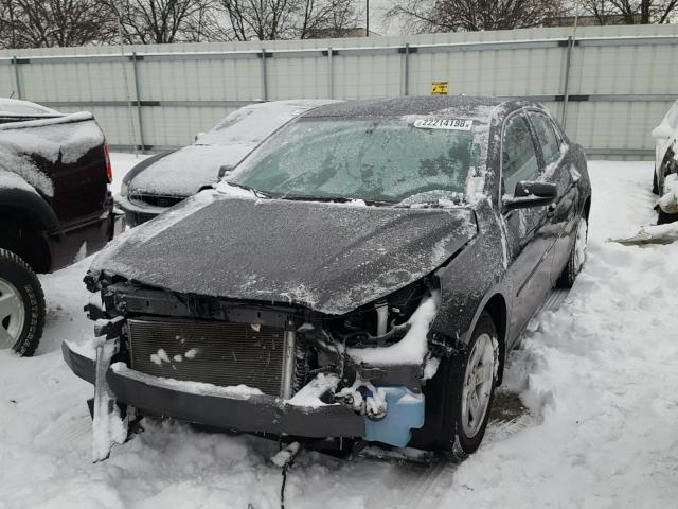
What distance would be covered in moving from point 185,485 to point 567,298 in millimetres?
3503

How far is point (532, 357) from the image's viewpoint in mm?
3930

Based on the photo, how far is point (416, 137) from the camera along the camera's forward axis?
12.4ft

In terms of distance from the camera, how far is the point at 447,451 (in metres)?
2.75

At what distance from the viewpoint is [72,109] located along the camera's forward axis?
1552 cm

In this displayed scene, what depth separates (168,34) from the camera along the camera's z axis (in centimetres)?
3212

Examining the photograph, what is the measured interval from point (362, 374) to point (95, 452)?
1192 mm

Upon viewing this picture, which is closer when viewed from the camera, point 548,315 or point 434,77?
point 548,315

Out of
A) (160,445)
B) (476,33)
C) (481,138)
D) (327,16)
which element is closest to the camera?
(160,445)

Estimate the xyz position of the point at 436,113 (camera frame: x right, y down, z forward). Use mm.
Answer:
(601, -860, 3906)

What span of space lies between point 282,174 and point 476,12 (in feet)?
83.4

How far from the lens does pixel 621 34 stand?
40.6 feet

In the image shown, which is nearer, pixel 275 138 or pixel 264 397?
pixel 264 397

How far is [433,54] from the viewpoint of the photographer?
13.3 metres

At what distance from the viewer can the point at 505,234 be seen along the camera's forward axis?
329 centimetres

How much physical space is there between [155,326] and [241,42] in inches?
490

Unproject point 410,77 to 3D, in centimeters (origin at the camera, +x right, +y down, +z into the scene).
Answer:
(152, -374, 1352)

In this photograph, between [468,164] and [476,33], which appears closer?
[468,164]

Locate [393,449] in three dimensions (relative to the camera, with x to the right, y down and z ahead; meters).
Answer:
(0.25, 0.88, 2.88)

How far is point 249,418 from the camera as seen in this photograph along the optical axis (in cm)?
251

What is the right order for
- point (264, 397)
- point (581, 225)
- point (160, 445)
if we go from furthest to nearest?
point (581, 225) → point (160, 445) → point (264, 397)

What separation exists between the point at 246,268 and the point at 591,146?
473 inches

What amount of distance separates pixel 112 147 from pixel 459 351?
14.5 meters
